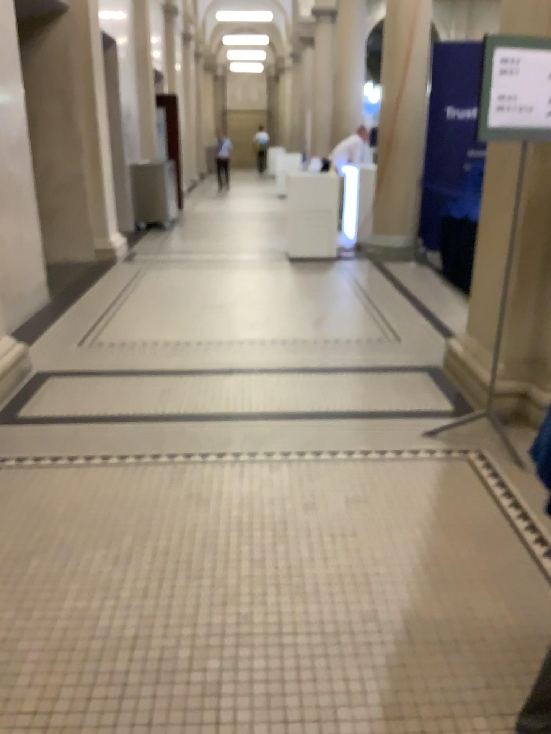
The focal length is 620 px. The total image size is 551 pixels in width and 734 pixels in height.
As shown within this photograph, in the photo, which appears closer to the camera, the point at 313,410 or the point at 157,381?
the point at 313,410

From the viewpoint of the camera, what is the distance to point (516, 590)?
2070 mm

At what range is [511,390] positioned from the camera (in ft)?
11.0

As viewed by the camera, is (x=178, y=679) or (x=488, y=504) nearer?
(x=178, y=679)

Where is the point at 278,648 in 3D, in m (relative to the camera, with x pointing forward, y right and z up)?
(1.85, 0.01, -0.86)

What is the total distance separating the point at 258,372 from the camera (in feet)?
13.2

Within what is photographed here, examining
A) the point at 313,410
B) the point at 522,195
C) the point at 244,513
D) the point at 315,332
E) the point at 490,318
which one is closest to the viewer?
the point at 244,513

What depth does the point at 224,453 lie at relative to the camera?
2992mm

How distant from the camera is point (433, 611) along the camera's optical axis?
78.4 inches

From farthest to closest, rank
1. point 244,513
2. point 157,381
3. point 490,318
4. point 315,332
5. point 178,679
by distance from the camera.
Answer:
point 315,332
point 157,381
point 490,318
point 244,513
point 178,679

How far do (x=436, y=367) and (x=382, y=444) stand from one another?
3.93ft

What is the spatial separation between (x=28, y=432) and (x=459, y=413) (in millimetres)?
2276

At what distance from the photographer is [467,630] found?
1.91 metres

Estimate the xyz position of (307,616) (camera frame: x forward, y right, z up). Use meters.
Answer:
(1.97, 0.10, -0.82)

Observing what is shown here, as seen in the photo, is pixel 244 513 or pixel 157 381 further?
pixel 157 381

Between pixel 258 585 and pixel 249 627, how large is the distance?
195 millimetres

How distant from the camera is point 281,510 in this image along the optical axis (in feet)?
8.28

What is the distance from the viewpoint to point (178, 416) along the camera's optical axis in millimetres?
3389

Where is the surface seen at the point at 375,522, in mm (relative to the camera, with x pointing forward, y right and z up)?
(2445, 400, -642)

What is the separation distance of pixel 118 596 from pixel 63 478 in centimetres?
86

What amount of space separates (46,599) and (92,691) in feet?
1.43

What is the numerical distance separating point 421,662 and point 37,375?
2.96 m

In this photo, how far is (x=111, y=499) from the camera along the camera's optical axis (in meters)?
2.61
